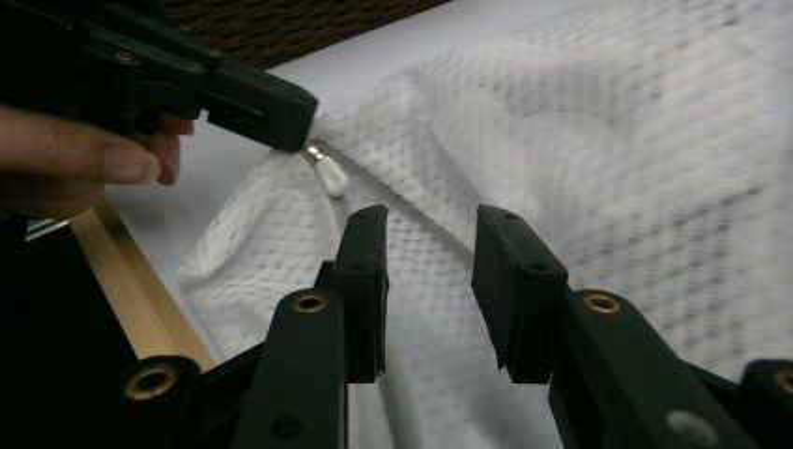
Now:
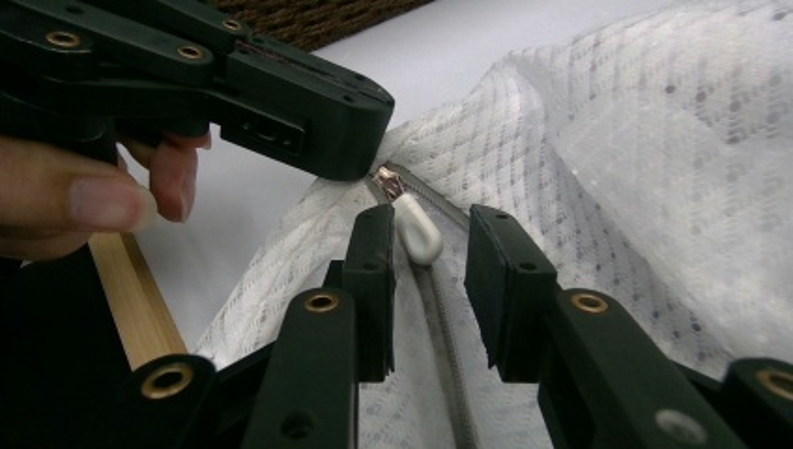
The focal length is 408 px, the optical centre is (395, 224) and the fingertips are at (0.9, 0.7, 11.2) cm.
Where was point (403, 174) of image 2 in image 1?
[324, 147]
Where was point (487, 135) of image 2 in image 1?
[381, 121]
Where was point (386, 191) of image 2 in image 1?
[314, 158]
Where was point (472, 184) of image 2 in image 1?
[370, 152]
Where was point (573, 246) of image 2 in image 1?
[445, 196]
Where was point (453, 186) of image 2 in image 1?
[357, 153]
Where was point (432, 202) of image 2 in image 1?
[345, 164]
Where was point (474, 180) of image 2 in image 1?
[371, 150]
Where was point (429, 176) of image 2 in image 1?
[341, 147]
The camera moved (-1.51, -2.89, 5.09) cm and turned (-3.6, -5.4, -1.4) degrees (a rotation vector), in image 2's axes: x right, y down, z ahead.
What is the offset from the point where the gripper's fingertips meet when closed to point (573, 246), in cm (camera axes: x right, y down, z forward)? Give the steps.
Match in image 1: (445, 196)
Lens distortion: small
Without the rotation = (445, 196) rotated by (3.6, 5.4, 1.4) degrees = (486, 171)
Disparity in x = 486 − 573 = -87 px
Pixels from centre = 486 − 395 = 91 px
Depth = (focal length × move right − pixels from centre × move ahead) ÷ disparity = (408 × (-1.51) − 91 × 5.09) ÷ (-87) = (-616.08 − 463.19) ÷ (-87) = -1079.27 ÷ (-87) = 12.4 cm
Right of the camera = (x − centre x) × depth ÷ focal length = (573 − 395) × 12.4 ÷ 408 = 5.4 cm
Down from the camera = (y − centre y) × depth ÷ focal length = (246 − 224) × 12.4 ÷ 408 = 0.7 cm
Offset = (right, down, depth) − fingertips = (5.4, 0.7, 12.4) − (0.9, 0.7, 11.2) = (4.5, 0.0, 1.2) cm
Would closing now pinch that exact spot? maybe
